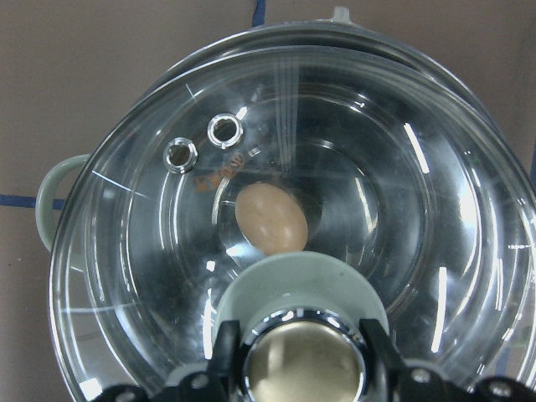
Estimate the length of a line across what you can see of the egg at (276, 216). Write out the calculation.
Actual size: about 4.7 cm
Opposite edges: (238, 222), (303, 213)
Apparent size = sqrt((303 - 238)^2 + (222 - 213)^2) = 66 px
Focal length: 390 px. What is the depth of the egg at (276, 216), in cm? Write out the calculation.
Distance = focal length * actual size / apparent size = 390 * 4.7 / 66 = 27.8 cm
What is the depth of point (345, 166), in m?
0.284
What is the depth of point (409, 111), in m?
0.201
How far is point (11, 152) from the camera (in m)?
0.348
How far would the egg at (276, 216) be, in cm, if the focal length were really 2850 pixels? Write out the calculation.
Distance = focal length * actual size / apparent size = 2850 * 4.7 / 66 = 203.0 cm
